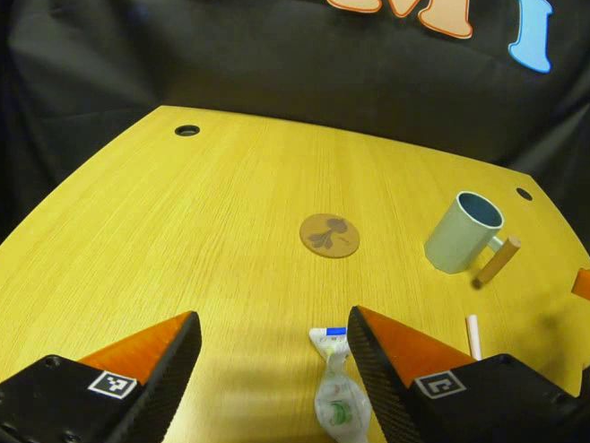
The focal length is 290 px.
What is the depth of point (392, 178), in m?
0.51
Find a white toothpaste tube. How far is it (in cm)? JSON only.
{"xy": [342, 403], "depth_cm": 17.7}
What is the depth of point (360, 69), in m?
0.56
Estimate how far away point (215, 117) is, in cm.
64.9
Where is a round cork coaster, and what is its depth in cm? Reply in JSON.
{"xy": [331, 237], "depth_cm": 36.0}
